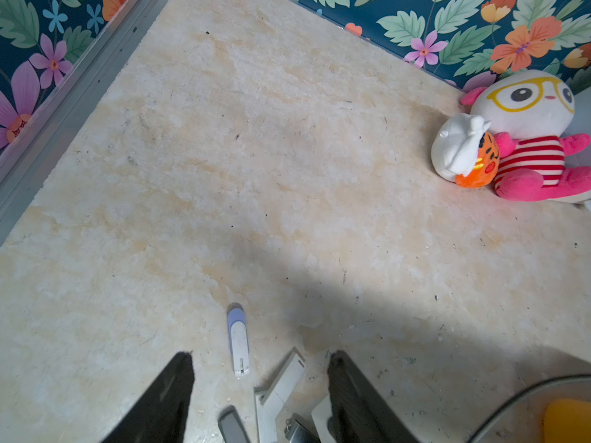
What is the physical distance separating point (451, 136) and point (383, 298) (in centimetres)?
23.4

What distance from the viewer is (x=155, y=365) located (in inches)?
8.69

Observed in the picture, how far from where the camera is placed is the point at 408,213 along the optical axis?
1.209 ft

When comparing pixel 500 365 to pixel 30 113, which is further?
pixel 500 365

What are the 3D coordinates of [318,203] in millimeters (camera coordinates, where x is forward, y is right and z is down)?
(327, 28, -22)

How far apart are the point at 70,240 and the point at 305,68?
37.7 cm

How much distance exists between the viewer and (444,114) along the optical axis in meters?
0.458

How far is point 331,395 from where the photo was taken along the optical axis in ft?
0.310

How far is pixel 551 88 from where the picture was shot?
396 mm

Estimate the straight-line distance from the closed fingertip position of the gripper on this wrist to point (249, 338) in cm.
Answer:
17.7

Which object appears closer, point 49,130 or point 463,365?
point 49,130

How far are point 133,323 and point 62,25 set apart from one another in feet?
1.140

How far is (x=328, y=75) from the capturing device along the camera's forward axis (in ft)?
1.311

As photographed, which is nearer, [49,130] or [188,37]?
[49,130]

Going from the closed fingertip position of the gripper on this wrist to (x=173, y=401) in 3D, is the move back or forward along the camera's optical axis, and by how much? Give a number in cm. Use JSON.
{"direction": "back", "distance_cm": 2.4}

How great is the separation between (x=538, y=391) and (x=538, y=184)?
249 mm

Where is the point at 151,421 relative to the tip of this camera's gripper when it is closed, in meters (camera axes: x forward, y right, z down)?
(-0.036, -0.025, -0.003)

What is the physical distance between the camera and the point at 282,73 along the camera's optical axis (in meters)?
0.371

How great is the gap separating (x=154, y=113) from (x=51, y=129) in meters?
0.119

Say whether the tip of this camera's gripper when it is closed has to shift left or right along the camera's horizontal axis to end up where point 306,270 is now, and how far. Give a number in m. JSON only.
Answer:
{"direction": "right", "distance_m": 0.022}

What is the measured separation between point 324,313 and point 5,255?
32.4cm

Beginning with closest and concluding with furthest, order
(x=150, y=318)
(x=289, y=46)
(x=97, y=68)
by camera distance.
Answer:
(x=150, y=318) < (x=97, y=68) < (x=289, y=46)

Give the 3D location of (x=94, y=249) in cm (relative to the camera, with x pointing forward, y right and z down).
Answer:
(22.9, -20.3, 2.7)

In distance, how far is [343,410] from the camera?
0.083 meters

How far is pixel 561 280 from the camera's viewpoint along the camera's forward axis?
16.82 inches

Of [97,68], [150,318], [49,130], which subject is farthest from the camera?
[97,68]

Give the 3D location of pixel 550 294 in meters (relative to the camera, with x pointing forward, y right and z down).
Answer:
(0.411, 0.371, 0.101)
